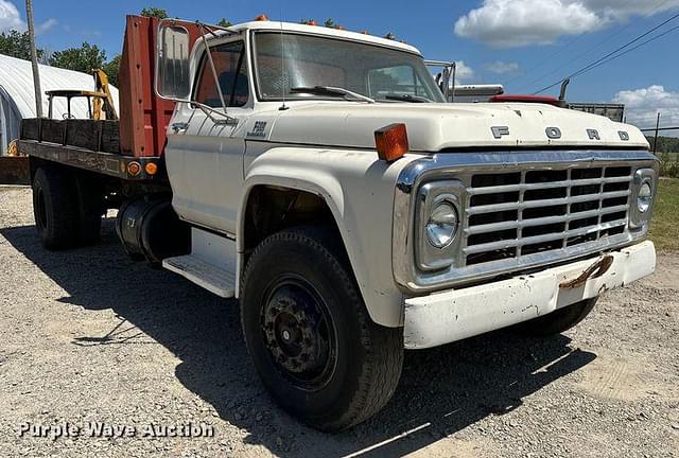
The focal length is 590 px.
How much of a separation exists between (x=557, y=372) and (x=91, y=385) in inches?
116

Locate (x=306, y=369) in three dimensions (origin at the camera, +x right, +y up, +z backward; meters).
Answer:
(-0.17, -0.73, -3.10)

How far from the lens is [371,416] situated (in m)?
3.02

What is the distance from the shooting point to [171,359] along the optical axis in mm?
4012

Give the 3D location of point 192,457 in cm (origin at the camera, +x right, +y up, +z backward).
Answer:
(-71, -111, -287)

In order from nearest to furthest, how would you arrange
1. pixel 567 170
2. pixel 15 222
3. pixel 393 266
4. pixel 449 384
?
1. pixel 393 266
2. pixel 567 170
3. pixel 449 384
4. pixel 15 222

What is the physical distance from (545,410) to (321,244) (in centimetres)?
166

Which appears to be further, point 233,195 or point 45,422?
point 233,195

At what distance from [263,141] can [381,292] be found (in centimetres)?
140

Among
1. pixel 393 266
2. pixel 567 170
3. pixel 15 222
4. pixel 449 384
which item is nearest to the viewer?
pixel 393 266

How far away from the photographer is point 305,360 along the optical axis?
3.09 meters

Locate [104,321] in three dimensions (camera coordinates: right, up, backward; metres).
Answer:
(-1.91, -0.75, -4.82)

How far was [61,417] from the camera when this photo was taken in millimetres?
3223

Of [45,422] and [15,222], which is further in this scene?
[15,222]

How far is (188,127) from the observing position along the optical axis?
4441 mm

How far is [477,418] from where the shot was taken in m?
3.30

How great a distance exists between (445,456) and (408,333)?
85 centimetres

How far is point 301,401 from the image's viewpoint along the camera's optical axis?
3.12 metres

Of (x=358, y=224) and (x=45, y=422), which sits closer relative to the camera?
(x=358, y=224)

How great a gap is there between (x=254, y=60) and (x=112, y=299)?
274cm

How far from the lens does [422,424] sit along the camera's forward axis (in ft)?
10.6

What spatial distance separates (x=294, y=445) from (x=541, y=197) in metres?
1.77

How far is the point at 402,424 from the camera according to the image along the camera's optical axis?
320cm
